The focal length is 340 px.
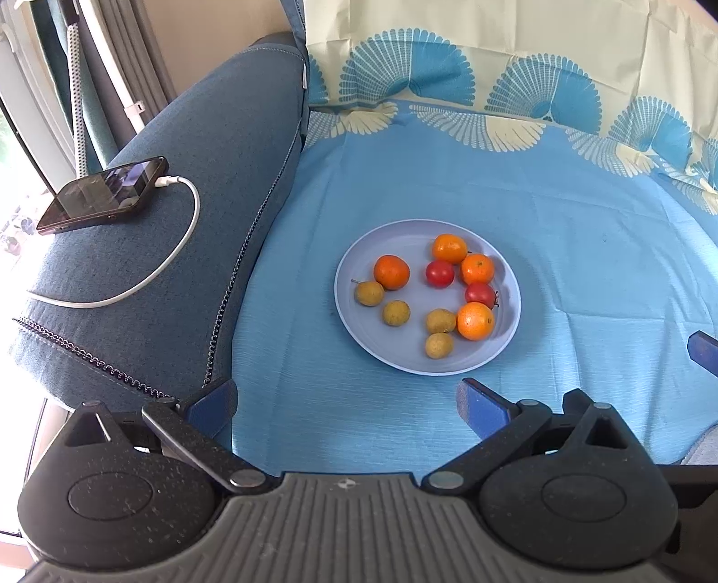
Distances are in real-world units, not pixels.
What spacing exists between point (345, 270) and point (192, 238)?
0.158 metres

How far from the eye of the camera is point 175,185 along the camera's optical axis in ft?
0.847

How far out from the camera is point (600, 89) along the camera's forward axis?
45.6 centimetres

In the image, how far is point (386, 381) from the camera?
0.989ft

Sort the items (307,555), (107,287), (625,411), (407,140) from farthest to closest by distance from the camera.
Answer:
(407,140)
(625,411)
(107,287)
(307,555)

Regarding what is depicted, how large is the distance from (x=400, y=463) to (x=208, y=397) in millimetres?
211

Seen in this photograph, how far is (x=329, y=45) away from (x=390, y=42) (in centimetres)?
10.9

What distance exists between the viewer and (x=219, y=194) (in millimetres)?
312

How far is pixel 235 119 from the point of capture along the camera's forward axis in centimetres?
36.3

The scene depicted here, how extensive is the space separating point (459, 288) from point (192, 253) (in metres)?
0.268

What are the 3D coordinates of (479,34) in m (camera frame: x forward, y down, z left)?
(0.444, -0.461, -0.219)

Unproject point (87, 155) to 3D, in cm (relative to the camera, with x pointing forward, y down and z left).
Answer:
(52.6, -31.2, 60.4)

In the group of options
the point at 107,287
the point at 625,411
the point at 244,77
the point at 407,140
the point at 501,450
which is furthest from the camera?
the point at 407,140

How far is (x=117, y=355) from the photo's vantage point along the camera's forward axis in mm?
190

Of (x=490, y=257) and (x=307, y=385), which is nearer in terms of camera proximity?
(x=307, y=385)

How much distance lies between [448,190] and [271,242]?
25.6 centimetres

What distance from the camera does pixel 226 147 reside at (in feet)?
1.101

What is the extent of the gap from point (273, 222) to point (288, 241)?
5.3 centimetres

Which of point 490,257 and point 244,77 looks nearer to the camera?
point 490,257

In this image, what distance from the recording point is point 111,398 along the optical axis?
0.178 m

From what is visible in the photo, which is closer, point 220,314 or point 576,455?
point 576,455

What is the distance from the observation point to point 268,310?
32.9 cm

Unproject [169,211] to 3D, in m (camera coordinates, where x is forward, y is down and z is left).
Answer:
(0.248, -0.069, 0.160)
